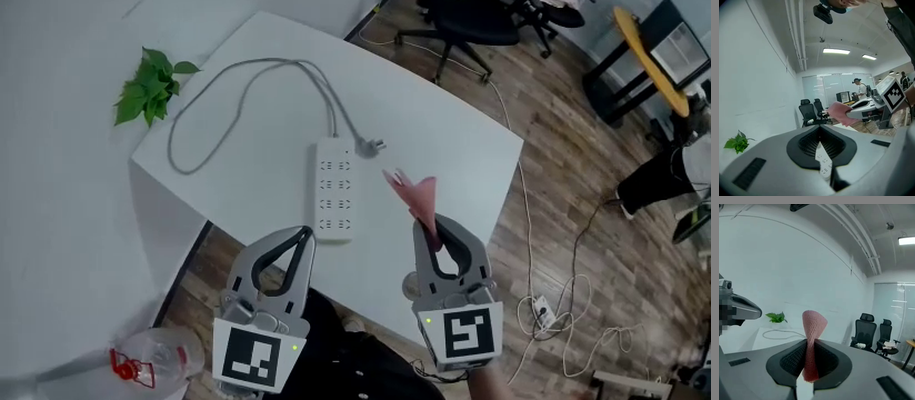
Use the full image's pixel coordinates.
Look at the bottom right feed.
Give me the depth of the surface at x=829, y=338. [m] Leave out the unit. 1.200
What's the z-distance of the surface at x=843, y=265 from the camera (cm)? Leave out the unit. 132.3
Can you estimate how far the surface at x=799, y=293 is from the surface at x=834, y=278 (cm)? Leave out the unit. 68.8
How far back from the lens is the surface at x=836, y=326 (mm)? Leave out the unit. 1282
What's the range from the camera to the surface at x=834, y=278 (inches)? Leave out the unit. 45.6
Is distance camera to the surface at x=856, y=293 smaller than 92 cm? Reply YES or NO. NO
